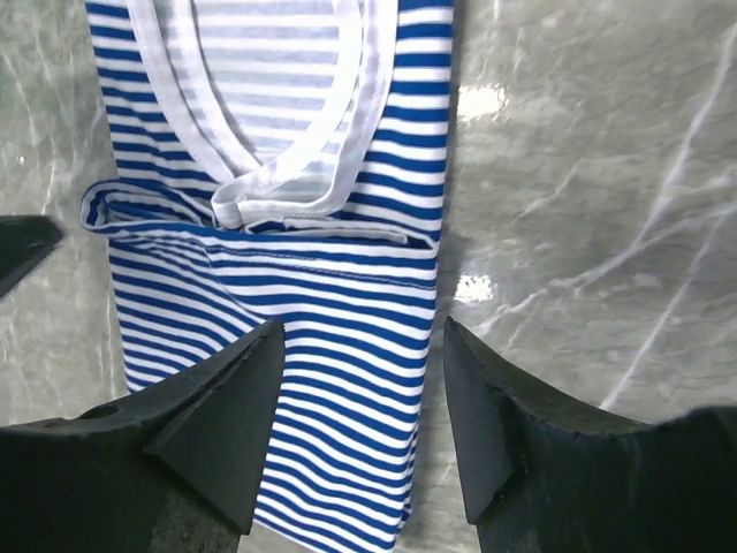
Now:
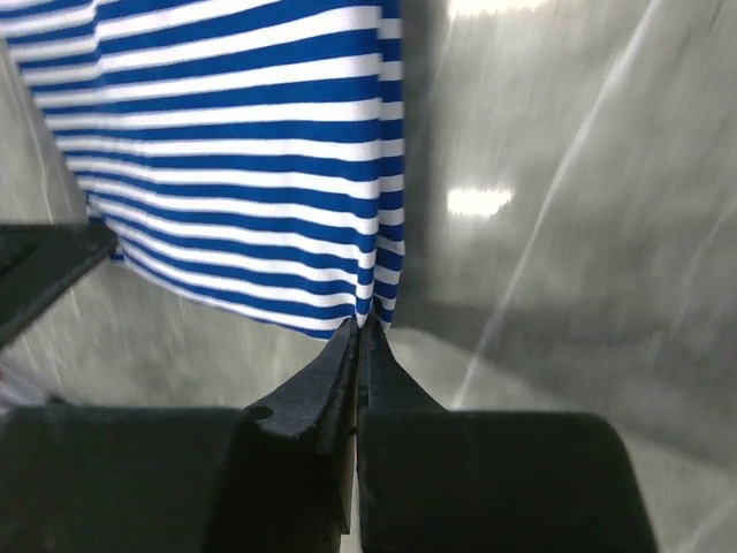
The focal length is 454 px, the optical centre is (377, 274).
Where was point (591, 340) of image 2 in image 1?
out of view
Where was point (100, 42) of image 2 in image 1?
hidden
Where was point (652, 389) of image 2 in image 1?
out of view
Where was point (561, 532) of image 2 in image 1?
on the gripper
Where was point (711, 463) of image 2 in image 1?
out of view
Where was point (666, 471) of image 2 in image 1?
out of view
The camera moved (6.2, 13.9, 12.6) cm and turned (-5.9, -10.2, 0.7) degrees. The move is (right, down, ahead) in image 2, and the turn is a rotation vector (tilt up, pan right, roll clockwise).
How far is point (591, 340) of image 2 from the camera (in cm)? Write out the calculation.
In image 1: out of view, so can't triangulate
Depth by eye ≈ 12.2 cm
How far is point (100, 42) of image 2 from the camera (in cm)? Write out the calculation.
In image 1: hidden, so can't triangulate
Depth by eye ≈ 17.0 cm
